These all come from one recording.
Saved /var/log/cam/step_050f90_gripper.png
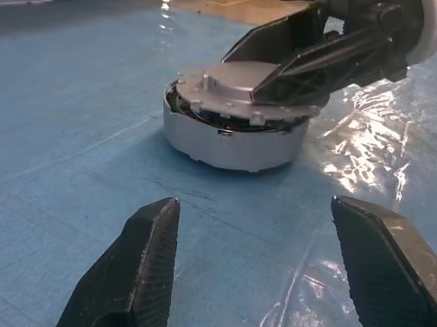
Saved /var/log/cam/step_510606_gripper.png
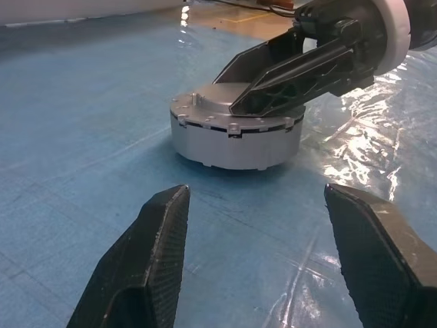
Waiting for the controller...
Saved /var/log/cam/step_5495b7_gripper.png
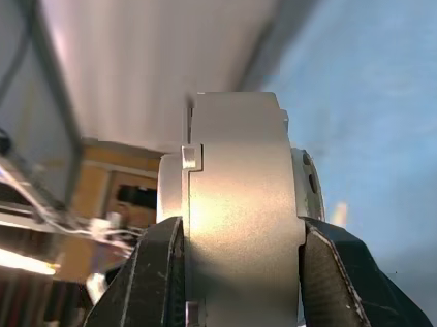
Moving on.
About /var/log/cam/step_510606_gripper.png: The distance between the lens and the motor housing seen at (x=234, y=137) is 17.3 centimetres.
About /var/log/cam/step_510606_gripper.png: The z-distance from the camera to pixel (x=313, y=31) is 19.3 centimetres.
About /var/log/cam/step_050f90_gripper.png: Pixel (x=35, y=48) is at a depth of 37.7 centimetres.
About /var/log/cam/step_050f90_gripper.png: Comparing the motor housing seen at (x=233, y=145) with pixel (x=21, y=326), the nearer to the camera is pixel (x=21, y=326).
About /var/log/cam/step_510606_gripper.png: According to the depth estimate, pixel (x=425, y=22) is 18.0 centimetres from the camera.
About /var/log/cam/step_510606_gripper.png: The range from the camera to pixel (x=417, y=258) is 6.3 centimetres.
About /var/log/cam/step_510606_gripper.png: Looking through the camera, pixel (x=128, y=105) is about 28.7 centimetres away.
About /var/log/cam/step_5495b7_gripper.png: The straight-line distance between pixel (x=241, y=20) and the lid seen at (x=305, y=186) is 82.8 centimetres.
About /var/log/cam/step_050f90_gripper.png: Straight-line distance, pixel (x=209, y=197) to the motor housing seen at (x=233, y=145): 3.1 centimetres.
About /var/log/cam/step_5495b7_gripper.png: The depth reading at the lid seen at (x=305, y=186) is 10.1 centimetres.
